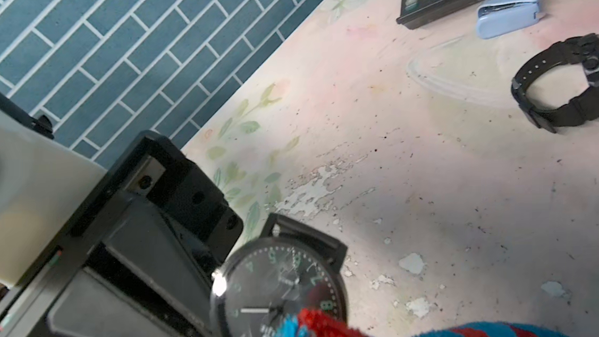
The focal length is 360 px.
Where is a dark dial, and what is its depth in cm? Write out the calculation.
Location: (278, 278)
Opposite edges: (222, 329), (328, 267)
Size in pixels = sqrt((328 - 222)^2 + (329 - 267)^2) = 123 px
Physical size ≈ 3.5 cm
Depth = focal length * physical size / size in pixels = 360 * 3.5 / 123 = 10.2 cm
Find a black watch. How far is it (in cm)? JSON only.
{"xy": [587, 50], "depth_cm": 28.4}
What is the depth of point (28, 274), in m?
0.134
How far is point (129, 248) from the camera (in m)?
0.119
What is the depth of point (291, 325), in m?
0.085
